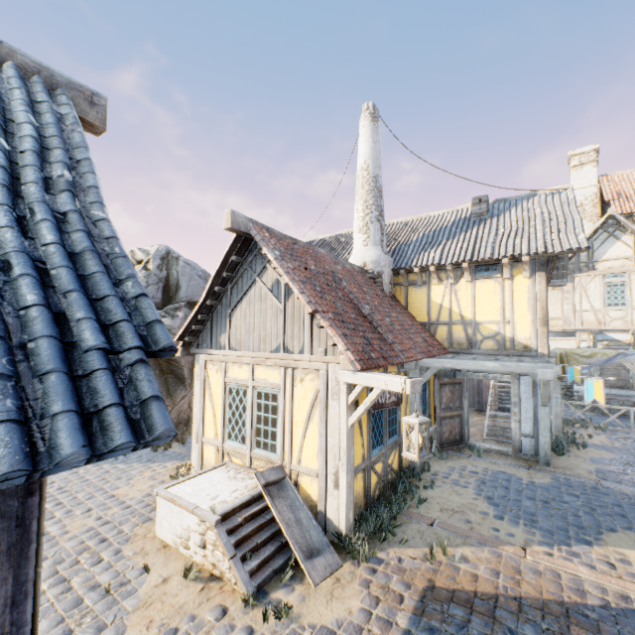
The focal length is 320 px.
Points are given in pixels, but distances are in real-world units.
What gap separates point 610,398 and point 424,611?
16.4m

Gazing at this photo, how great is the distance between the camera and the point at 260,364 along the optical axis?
21.3 ft

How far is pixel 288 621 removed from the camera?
3.87 m

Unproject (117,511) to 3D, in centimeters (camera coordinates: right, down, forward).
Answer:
(-391, 379, 621)

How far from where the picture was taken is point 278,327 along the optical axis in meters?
6.38

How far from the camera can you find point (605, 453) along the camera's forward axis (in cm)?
970

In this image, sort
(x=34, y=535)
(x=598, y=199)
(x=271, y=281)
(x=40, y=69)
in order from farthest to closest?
(x=598, y=199), (x=271, y=281), (x=40, y=69), (x=34, y=535)

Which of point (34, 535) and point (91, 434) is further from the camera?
point (34, 535)

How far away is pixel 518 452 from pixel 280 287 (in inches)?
337

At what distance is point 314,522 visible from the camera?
17.3 feet

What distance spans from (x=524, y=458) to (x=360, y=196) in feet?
32.3

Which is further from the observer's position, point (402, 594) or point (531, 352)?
point (531, 352)

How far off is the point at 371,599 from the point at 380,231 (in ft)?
32.7

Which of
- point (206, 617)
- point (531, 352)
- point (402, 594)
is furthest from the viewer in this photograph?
point (531, 352)

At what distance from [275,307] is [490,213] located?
32.1 feet

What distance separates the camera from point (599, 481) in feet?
25.5

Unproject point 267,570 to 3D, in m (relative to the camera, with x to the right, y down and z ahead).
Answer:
(-0.72, 3.61, 4.54)

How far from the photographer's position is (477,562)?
4.94 metres

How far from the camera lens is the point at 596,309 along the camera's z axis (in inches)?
651

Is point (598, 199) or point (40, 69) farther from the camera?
point (598, 199)

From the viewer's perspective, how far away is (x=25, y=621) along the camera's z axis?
1.82 metres

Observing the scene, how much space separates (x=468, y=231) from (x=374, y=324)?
6564 mm

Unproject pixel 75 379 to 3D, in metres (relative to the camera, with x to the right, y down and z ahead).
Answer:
(-1.13, 0.29, 1.48)
